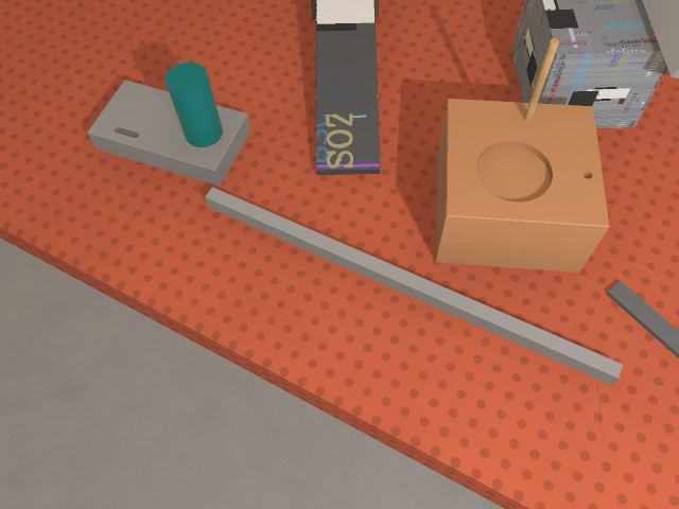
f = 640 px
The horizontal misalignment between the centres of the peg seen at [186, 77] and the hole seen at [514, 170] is 19.1 centimetres.
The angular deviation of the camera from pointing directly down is 29°.
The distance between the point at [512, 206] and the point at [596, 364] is 9.3 centimetres.
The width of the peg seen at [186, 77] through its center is 2.4 centimetres.
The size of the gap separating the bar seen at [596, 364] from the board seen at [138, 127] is 0.8 centimetres.
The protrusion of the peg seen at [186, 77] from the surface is 4.8 centimetres.
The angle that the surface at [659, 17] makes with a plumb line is 19°.
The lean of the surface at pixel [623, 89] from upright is 0°.
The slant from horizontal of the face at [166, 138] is 0°.
